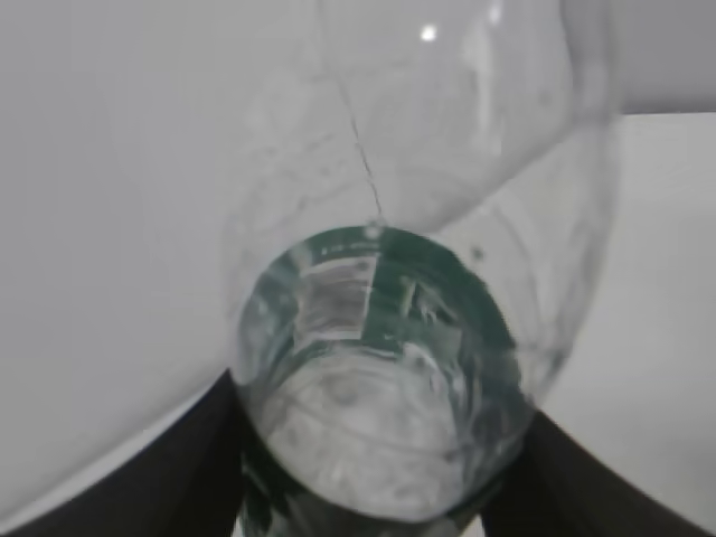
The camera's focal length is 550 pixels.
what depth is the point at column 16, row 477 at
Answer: The point at column 16, row 477 sits about 13.4 inches away.
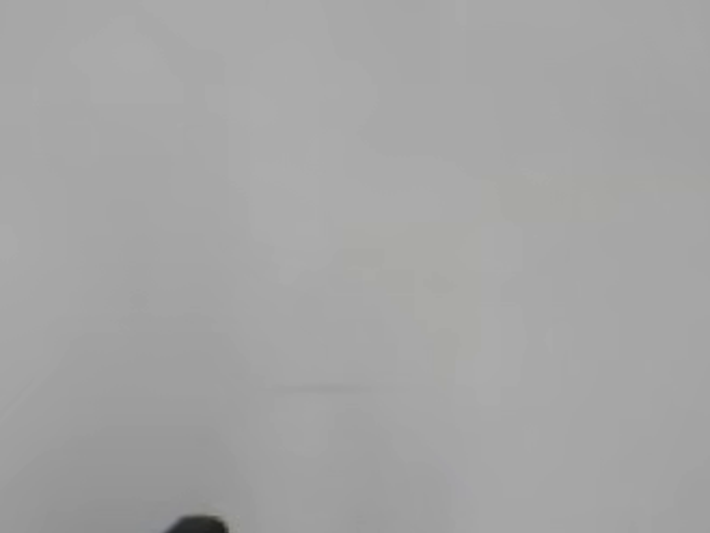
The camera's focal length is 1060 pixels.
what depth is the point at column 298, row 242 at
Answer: The point at column 298, row 242 sits about 17.8 inches away.
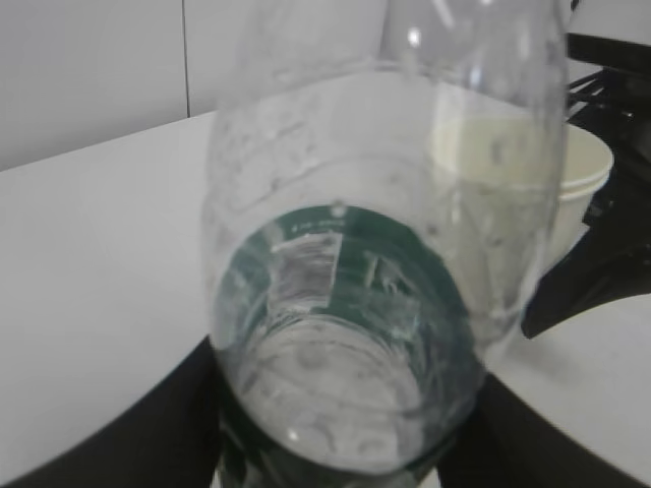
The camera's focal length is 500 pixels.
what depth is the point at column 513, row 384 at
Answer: The point at column 513, row 384 sits about 10.7 inches away.
